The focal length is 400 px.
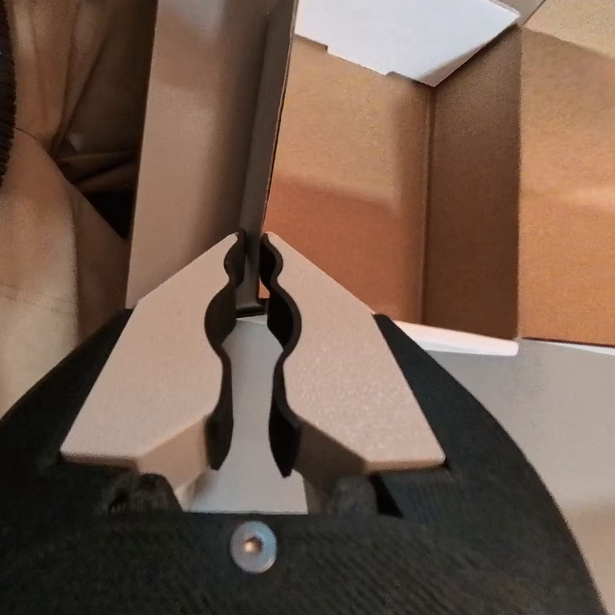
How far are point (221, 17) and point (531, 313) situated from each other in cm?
19.3

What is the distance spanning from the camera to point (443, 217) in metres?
0.211

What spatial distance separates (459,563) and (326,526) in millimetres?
16

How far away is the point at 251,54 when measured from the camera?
18.2 cm

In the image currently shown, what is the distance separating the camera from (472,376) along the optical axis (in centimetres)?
23.7

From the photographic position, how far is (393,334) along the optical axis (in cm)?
9.3

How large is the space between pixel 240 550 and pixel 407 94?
0.766 feet

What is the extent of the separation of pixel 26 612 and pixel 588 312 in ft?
0.686

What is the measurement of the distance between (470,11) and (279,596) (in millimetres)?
229

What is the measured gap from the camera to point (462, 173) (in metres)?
0.203

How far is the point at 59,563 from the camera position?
4.8cm

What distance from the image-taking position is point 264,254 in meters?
0.123

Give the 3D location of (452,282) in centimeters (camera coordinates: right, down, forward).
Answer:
(6.7, -1.4, 20.1)

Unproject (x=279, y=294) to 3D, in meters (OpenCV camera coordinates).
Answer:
(-0.008, -0.004, 0.101)

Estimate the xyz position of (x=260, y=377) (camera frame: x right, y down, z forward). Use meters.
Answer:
(-0.022, 0.030, 0.179)

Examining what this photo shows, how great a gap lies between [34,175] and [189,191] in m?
0.116

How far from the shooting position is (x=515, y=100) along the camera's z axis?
7.14 inches

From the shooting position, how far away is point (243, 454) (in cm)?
17.5
